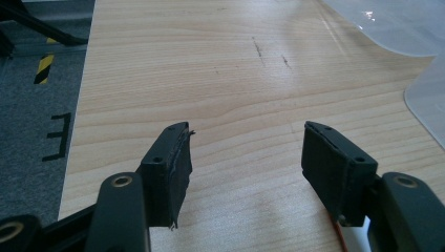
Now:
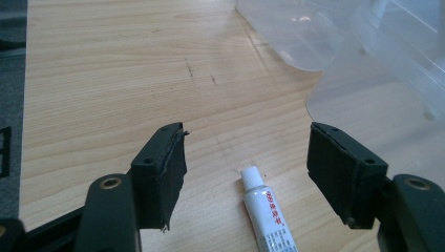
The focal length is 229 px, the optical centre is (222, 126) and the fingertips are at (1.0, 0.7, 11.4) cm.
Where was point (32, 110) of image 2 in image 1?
[89, 77]
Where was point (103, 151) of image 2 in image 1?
[158, 126]
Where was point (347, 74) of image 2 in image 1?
out of view
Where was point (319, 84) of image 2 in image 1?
[422, 76]
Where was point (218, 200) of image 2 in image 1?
[294, 202]
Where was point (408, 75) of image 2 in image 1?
out of view
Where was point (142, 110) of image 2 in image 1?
[203, 87]
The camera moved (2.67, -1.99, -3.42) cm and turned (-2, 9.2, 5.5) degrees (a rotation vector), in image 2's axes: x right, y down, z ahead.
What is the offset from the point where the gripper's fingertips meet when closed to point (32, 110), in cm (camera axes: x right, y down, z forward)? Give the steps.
Same point in image 1: (89, 77)
Lens distortion: small
Without the rotation = (89, 77) rotated by (2, -9.2, -5.5) degrees = (28, 79)
Disparity in y = 79 - 110 = -31 px
Pixels from centre = 79 - 126 = -47 px
Depth = (focal length · move down - pixels from centre · move ahead) / disparity = (229 · (-1.99) - (-47) · (-3.42)) / (-31) = (-455.71 - 160.74) / (-31) = -616.45 / (-31) = 19.9 cm
Right of the camera ≈ -16.8 cm
Down from the camera ≈ -1.4 cm
Offset = (right, down, depth) - fingertips = (-16.8, -1.4, 19.9) - (1.0, 0.7, 11.4) = (-17.8, -2.1, 8.5) cm
Between the fingers? no
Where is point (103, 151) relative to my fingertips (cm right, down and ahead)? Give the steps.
Same point in image 1: (158, 126)
Lens distortion: small
Without the rotation = (158, 126) rotated by (2, -9.2, -5.5) degrees = (116, 126)
Disparity in y = 126 - 151 = -25 px
Pixels from centre = 126 - 126 = 0 px
Depth = (focal length · move down - pixels from centre · move ahead) / disparity = (229 · (-1.99) - 0 · (-3.42)) / (-25) = (-455.71 - 0) / (-25) = -455.71 / (-25) = 18.2 cm
Right of the camera = (x - centre x) · depth / focal length = (103 - 222) · 18.2 / 229 = -9.5 cm
Down from the camera = (y - centre y) · depth / focal length = (151 - 126) · 18.2 / 229 = 2.0 cm
Offset = (right, down, depth) - fingertips = (-9.5, 2.0, 18.2) - (1.0, 0.7, 11.4) = (-10.5, 1.3, 6.8) cm
Between the fingers? no
